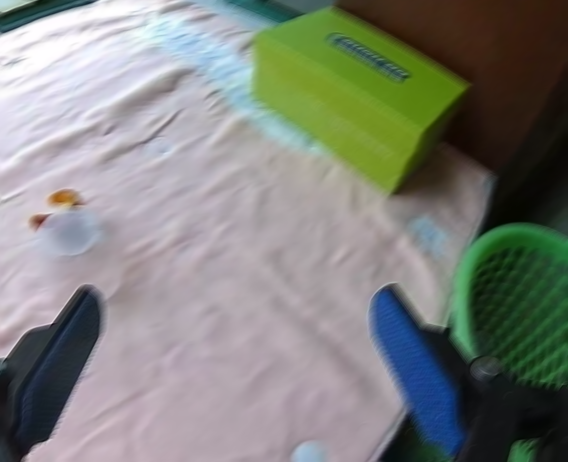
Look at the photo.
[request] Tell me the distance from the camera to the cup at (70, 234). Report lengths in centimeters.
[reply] 27.3
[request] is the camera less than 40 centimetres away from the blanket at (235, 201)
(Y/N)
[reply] Y
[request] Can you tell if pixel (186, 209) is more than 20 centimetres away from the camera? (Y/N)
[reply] Y
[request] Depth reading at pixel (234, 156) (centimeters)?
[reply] 36.9
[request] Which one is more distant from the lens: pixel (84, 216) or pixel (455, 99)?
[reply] pixel (455, 99)
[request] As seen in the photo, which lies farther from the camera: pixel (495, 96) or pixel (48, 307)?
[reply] pixel (495, 96)
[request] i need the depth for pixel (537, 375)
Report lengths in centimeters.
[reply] 39.6
